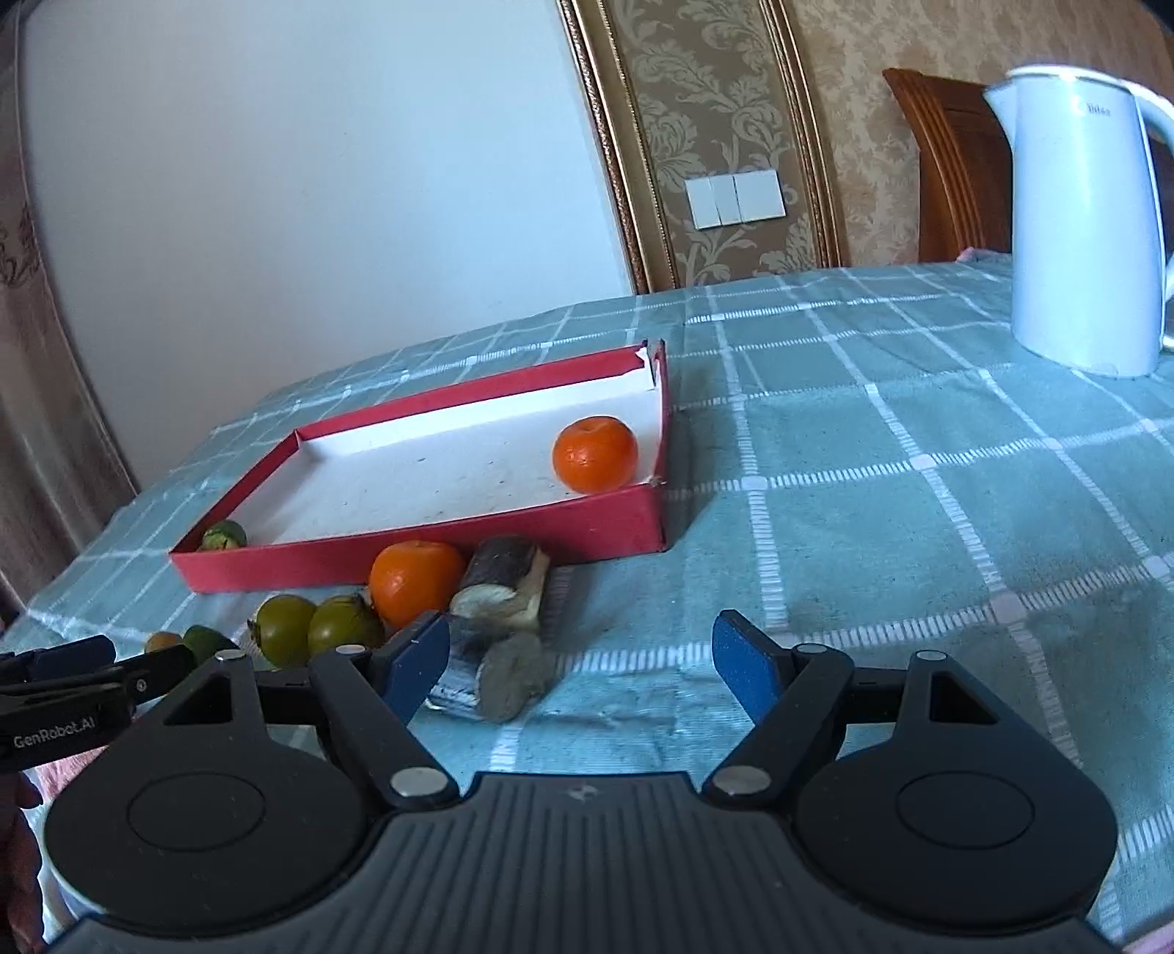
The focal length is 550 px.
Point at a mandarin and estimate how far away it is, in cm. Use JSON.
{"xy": [596, 452], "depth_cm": 26.9}
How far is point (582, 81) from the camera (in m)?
0.70
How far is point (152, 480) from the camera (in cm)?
101.5
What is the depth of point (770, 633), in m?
0.18
